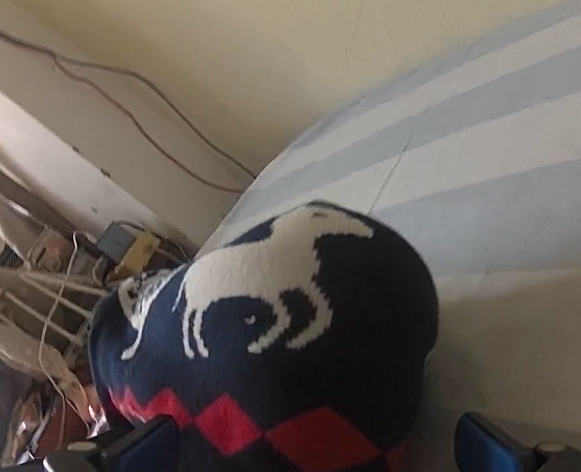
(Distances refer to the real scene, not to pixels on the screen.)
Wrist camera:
[INFO] the spot at pixel (483, 203) → the spot at pixel (368, 42) length: 29.6 cm.
[INFO] the spot at pixel (506, 352) → the spot at pixel (528, 340) length: 0.9 cm.
[INFO] the spot at pixel (579, 264) → the spot at pixel (15, 414) length: 90.1 cm.
